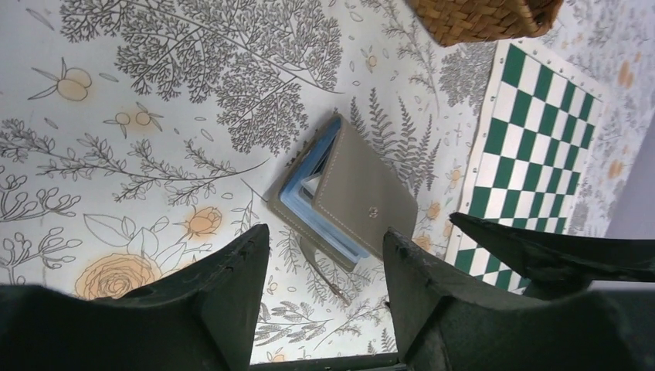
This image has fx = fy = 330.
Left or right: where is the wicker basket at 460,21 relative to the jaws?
Right.
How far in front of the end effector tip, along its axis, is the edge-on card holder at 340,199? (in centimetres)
About 4.9 centimetres.
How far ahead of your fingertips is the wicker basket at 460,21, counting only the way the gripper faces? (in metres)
About 0.162 metres.
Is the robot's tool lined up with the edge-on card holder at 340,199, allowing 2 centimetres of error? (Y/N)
N.
